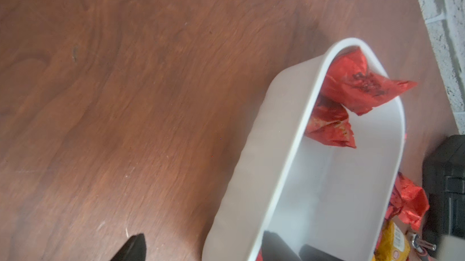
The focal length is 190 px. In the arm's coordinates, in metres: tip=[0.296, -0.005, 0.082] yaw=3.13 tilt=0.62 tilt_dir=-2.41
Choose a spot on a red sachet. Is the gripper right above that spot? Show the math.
Red sachet: at (329, 126)
Spot straight below the gripper: (167, 189)
Error right in the image ≈ 0.174 m
Error up in the image ≈ 0.045 m
Image right, in the arm's axes = (cos(yaw), sin(yaw)) = (cos(3.13), sin(3.13)) = (-1.000, 0.012)
Image up, in the arm's axes = (-sin(yaw), cos(yaw)) = (-0.012, -1.000)
Move = error right × image right + error up × image up = 0.174 × (-1.000, 0.012) + 0.045 × (-0.012, -1.000) = (-0.175, -0.043) m
New position = tip + move = (0.296, -0.005) + (-0.175, -0.043) = (0.121, -0.048) m
Distance to move = √((-0.175)² + (-0.043)²) = 0.180 m
Lined up (within 0.02 m)? 0.180 ≥ 0.02, so no
